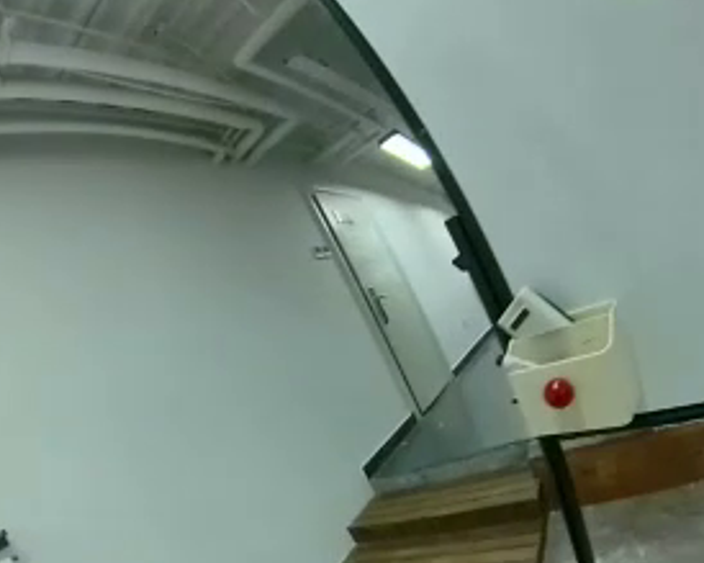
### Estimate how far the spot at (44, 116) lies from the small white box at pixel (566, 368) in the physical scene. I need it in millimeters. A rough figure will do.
2133 millimetres

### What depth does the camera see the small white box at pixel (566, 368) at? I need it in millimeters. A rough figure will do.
352 millimetres

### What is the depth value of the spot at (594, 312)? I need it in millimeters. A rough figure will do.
413 millimetres

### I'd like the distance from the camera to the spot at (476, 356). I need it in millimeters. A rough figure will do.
4237 millimetres

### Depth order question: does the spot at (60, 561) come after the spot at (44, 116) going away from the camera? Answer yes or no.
no

